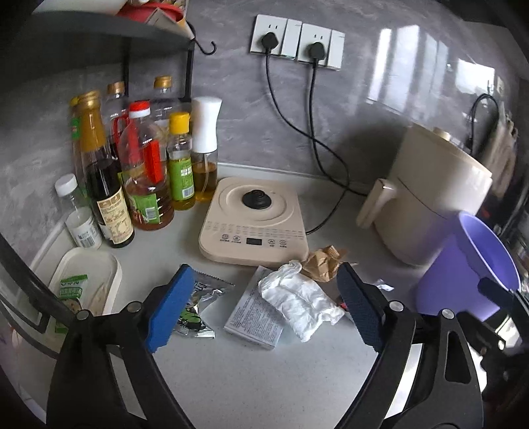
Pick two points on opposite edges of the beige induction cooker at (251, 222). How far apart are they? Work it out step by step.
Actual size ≈ 17.0 cm
Edge pixels: (206, 217), (304, 228)
Size in the image = √((304 - 206)² + (228 - 217)²) = 99 px
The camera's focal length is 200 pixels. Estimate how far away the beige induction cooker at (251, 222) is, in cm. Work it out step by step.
Distance from the camera = focal length × actual size / size in the image = 200 × 17.0 / 99 = 34.3 cm
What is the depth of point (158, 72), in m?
0.306
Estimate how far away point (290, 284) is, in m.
0.248
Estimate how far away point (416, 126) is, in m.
0.290
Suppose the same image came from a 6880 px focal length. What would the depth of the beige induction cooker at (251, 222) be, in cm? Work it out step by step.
Distance from the camera = focal length × actual size / size in the image = 6880 × 17.0 / 99 = 1181.4 cm
